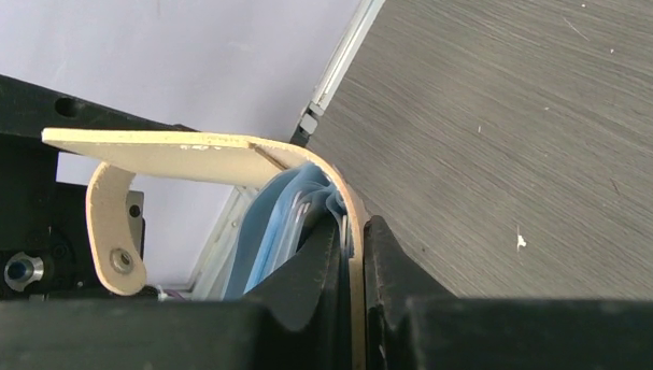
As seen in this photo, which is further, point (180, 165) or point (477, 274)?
point (477, 274)

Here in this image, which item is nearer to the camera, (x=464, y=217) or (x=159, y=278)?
(x=464, y=217)

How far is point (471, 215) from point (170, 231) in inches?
18.42

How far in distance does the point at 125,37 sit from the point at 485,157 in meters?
0.419

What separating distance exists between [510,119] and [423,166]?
107 millimetres

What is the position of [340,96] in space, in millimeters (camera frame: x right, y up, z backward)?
(20, 118, -617)

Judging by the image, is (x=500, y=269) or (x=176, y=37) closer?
(x=500, y=269)

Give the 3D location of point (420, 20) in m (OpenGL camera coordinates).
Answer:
(0.112, 0.196, -0.542)

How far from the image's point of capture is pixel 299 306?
0.250 ft

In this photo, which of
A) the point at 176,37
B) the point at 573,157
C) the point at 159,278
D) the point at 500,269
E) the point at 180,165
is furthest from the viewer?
the point at 159,278

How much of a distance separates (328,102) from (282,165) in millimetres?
539

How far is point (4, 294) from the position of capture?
182 millimetres

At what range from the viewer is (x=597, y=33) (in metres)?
0.397

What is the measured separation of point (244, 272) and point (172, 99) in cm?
53.6

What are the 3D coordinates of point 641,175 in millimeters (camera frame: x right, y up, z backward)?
(257, 7, -358)

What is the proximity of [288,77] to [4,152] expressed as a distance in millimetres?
540

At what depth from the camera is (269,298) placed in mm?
84

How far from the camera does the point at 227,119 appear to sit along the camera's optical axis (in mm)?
671

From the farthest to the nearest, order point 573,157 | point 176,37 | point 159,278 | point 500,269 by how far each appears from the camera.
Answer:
point 159,278 → point 176,37 → point 500,269 → point 573,157

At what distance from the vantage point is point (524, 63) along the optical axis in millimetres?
442

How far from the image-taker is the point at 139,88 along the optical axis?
0.579 m

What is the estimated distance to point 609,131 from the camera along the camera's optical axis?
1.243 ft

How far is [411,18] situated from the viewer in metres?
0.552
